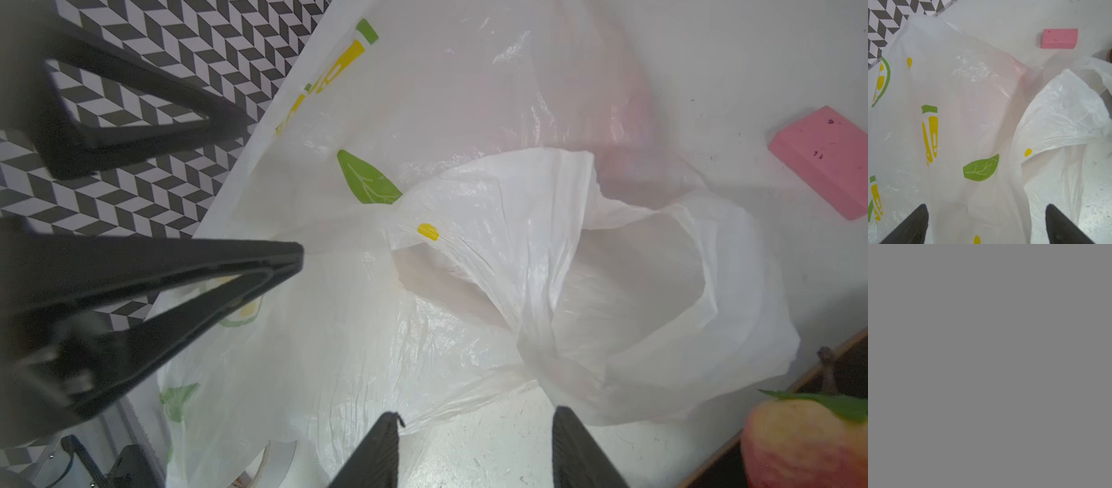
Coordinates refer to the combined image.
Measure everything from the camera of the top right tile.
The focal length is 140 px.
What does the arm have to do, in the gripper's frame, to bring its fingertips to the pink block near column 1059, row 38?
That's 15.9 cm right, 11.6 cm up and 24.6 cm forward.
